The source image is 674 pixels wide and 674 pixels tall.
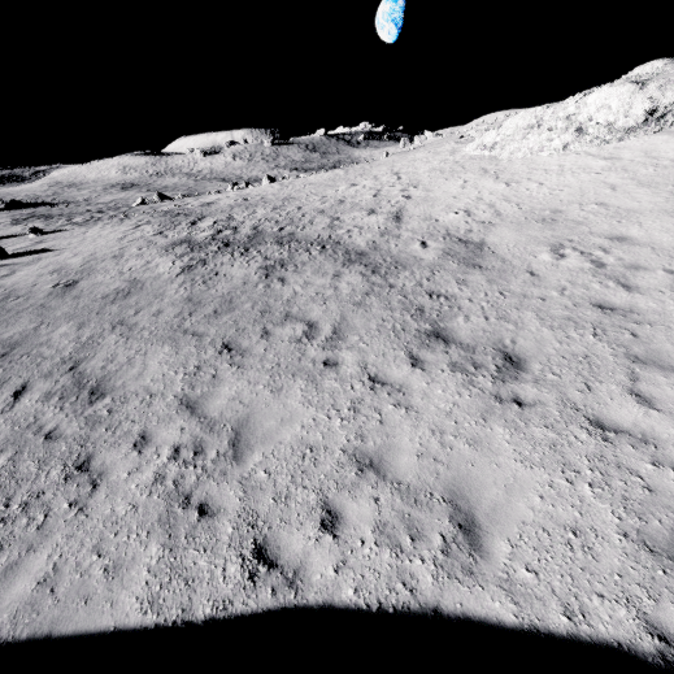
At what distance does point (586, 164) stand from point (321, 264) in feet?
44.8

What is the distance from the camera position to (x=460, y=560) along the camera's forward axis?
17.8 ft

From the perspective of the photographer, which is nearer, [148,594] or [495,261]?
[148,594]

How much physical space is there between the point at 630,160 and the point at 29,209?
82.8m

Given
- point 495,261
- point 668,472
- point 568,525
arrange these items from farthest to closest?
1. point 495,261
2. point 668,472
3. point 568,525

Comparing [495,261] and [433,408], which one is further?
[495,261]

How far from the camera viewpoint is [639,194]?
49.1 ft

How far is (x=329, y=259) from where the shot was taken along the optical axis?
1552cm

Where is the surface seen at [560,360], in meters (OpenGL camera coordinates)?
(4.61, -0.48, -8.56)

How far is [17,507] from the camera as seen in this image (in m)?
6.85

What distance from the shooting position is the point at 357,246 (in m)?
16.4

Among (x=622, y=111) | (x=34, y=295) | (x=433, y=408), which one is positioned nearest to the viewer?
(x=433, y=408)

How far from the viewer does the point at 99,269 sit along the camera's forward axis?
17773 millimetres

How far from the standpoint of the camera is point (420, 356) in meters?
9.35

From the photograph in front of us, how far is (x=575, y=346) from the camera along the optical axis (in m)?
8.87

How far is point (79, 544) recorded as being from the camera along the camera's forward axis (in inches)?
243

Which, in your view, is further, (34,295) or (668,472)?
(34,295)

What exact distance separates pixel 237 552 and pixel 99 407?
5.07m

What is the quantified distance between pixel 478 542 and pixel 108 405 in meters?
7.76

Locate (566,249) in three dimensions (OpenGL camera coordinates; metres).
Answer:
(7.03, 2.65, -12.75)

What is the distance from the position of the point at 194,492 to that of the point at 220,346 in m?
4.57

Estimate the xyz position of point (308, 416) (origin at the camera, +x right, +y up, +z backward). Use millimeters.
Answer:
(-553, -1550, -8086)

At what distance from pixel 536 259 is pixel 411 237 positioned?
510 centimetres
